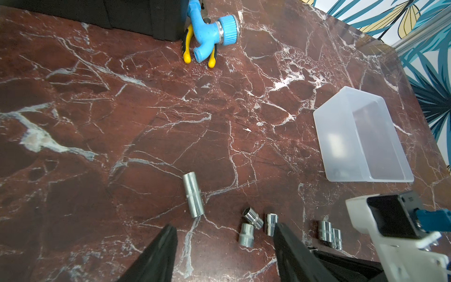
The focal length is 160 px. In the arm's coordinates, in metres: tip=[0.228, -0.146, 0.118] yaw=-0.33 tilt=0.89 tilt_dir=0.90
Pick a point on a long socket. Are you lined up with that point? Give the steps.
Long socket: at (193, 195)
Spot straight below the gripper: (192, 217)
Offset right in the picture ≈ 0.000 m
Offset up in the picture ≈ 0.022 m
Picture right, in the arm's axes = (cos(yaw), sin(yaw)) = (cos(-0.33), sin(-0.33)) = (0.946, -0.324)
Picture up, in the arm's axes = (-sin(yaw), cos(yaw)) = (0.324, 0.946)
Move = offset right · picture right + offset up · picture up = 0.000 · (0.946, -0.324) + 0.022 · (0.324, 0.946) = (0.007, 0.021) m
Goal = tip + move = (0.228, -0.146) + (0.007, 0.021) = (0.235, -0.125) m
Distance to move = √(0.007² + 0.021²) = 0.022 m
Lined up (within 0.02 m)? 0.022 ≥ 0.02, so no
